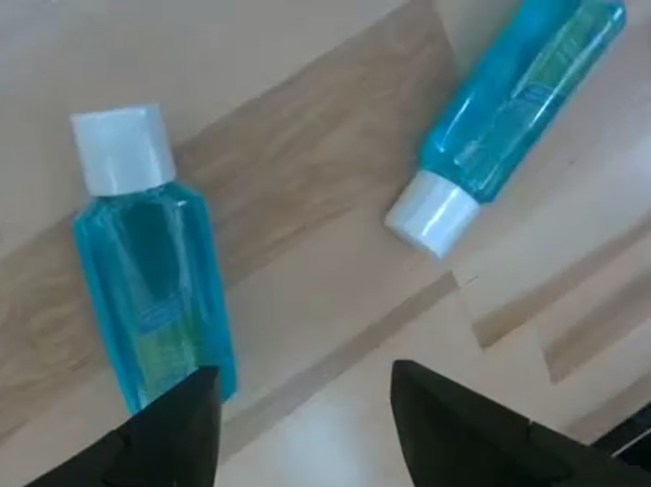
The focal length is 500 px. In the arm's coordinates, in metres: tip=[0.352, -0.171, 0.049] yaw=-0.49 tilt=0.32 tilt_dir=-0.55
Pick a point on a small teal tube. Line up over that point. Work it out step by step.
Small teal tube: pixel (547, 48)
Spot straight below the gripper: (237, 277)
Offset right in the picture ≈ 0.092 m
Offset up in the picture ≈ 0.068 m
Picture right, in the arm's axes = (cos(yaw), sin(yaw)) = (cos(-0.49), sin(-0.49)) = (0.882, -0.471)
Picture up, in the arm's axes = (-sin(yaw), cos(yaw)) = (0.471, 0.882)
Move = offset right × picture right + offset up × picture up = 0.092 × (0.882, -0.471) + 0.068 × (0.471, 0.882) = (0.113, 0.017) m
Target = tip + move = (0.352, -0.171) + (0.113, 0.017) = (0.465, -0.154) m
Distance to move = √(0.113² + 0.017²) = 0.114 m
Lined up before the move (within 0.02 m)? 0.114 ≥ 0.02, so no
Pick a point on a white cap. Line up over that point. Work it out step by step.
White cap: pixel (123, 137)
Spot straight below the gripper: (237, 277)
Offset right in the picture ≈ -0.033 m
Offset up in the picture ≈ 0.046 m
Picture right, in the arm's axes = (cos(yaw), sin(yaw)) = (cos(-0.49), sin(-0.49)) = (0.882, -0.471)
Picture up, in the arm's axes = (-sin(yaw), cos(yaw)) = (0.471, 0.882)
Move = offset right × picture right + offset up × picture up = -0.033 × (0.882, -0.471) + 0.046 × (0.471, 0.882) = (-0.007, 0.056) m
Target = tip + move = (0.352, -0.171) + (-0.007, 0.056) = (0.345, -0.115) m
Distance to move = √((-0.007)² + 0.056²) = 0.056 m
Lined up before the move (within 0.02 m)? 0.056 ≥ 0.02, so no
